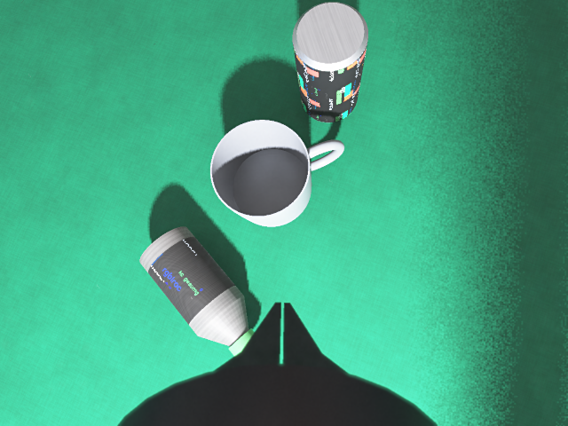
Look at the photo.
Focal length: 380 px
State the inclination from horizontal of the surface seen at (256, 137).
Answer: 89°
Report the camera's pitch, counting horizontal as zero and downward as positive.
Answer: 79°
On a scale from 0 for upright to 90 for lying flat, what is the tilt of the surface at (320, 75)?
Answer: 0°
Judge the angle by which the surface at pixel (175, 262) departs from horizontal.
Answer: 12°
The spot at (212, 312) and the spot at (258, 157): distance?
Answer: 0.183 m
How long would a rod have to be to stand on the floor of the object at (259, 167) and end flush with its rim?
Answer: 0.078 m
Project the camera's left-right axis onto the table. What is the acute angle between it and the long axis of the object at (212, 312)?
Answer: 48°
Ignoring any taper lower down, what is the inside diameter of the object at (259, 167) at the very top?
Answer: 0.092 m
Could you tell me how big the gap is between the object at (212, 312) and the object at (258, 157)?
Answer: 0.052 m
